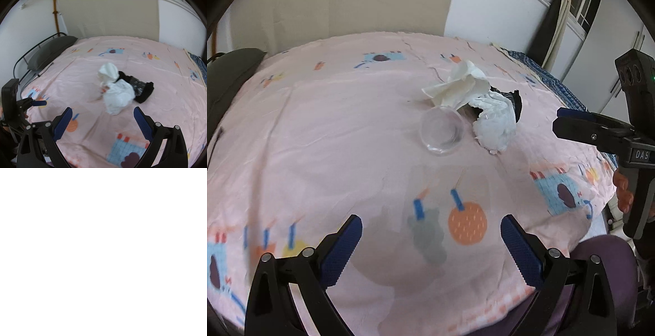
**Which is nearer to the camera, would you say: the crumpled white plastic bag at (119,98) or the point at (133,33)?**
the crumpled white plastic bag at (119,98)

**how far away is the black plastic bag at (142,89) from the camera in this shot
[cm] A rough figure will do. Don't use digits.**
nineteen centimetres

**how about the point at (88,118), is it farther than 9 centimetres from the camera
Reply YES or NO.**
YES

**I'd like the distance from the camera to the point at (145,105). [cm] A rough figure will do. Don't use digits.**
twenty-one centimetres

